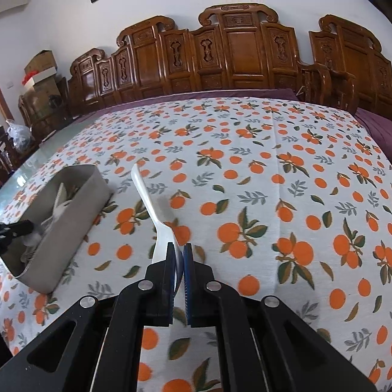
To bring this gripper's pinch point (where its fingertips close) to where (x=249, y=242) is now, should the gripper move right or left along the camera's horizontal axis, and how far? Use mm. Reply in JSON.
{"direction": "right", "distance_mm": 68}

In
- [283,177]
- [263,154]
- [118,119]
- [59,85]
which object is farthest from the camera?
[59,85]

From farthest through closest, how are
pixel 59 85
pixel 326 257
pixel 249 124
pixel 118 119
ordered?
pixel 59 85, pixel 118 119, pixel 249 124, pixel 326 257

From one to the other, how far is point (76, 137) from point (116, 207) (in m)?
0.539

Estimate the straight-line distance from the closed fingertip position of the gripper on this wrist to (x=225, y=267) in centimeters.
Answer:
6.6

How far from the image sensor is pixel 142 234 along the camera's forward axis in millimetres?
216

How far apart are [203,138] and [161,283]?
1.069ft

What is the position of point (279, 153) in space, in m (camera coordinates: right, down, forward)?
(0.144, -0.073, 0.290)

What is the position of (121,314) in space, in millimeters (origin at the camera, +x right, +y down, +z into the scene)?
(-28, 45, 56)

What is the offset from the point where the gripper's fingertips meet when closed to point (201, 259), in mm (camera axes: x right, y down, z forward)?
(17, 23, 53)

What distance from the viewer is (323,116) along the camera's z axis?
15.45 inches

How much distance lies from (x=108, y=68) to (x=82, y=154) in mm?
1343

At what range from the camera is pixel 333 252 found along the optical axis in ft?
0.508

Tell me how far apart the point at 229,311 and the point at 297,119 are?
46.7cm

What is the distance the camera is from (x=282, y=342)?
44 mm

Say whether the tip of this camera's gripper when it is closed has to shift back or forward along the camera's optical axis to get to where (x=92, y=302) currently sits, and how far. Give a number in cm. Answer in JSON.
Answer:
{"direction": "back", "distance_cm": 6.8}

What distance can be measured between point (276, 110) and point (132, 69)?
1.298 meters

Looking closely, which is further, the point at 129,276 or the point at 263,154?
the point at 263,154

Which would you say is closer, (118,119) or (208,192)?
(208,192)

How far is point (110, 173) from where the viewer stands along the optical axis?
1.092 ft

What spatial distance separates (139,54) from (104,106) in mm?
606

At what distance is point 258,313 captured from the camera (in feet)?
0.214

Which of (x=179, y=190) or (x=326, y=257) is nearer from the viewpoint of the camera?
(x=326, y=257)

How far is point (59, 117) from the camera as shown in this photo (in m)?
1.431

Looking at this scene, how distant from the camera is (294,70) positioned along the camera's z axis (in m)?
0.832

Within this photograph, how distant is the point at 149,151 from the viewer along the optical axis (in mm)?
363

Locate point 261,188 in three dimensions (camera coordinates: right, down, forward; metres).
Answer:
(0.088, -0.010, 0.240)
